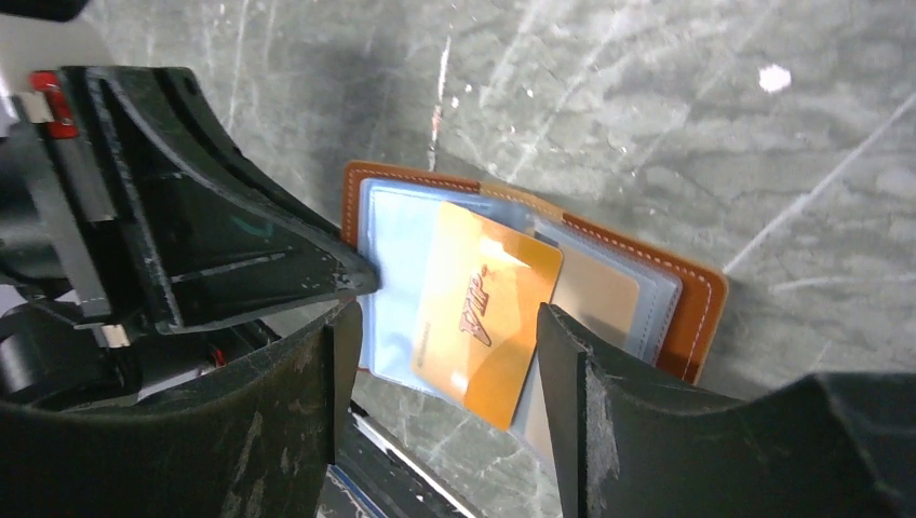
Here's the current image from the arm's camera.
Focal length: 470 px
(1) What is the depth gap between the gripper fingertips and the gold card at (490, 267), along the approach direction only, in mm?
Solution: 30 mm
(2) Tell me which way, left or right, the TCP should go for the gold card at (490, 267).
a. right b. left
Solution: a. right
